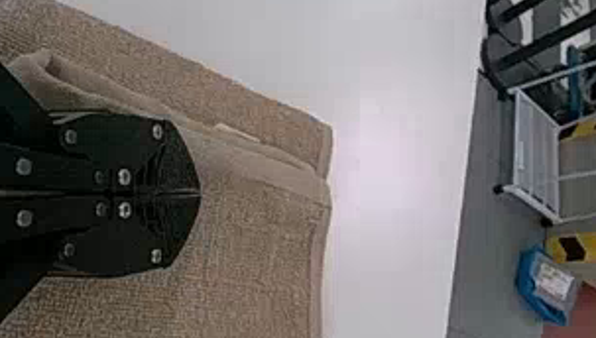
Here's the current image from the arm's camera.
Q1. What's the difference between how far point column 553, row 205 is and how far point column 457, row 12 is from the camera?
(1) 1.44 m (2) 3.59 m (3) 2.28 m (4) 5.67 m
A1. (1) 1.44 m

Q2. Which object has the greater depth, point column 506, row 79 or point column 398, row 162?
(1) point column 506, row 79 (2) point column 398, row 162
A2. (1) point column 506, row 79

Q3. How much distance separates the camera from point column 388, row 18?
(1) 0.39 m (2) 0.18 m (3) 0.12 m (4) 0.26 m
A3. (1) 0.39 m

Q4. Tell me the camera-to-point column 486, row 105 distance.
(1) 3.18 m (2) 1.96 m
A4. (2) 1.96 m

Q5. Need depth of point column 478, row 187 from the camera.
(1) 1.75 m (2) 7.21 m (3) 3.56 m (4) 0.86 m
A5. (1) 1.75 m

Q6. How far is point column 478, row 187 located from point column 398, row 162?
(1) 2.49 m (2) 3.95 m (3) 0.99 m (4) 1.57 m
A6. (4) 1.57 m

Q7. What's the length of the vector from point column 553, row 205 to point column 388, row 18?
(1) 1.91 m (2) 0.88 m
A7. (1) 1.91 m

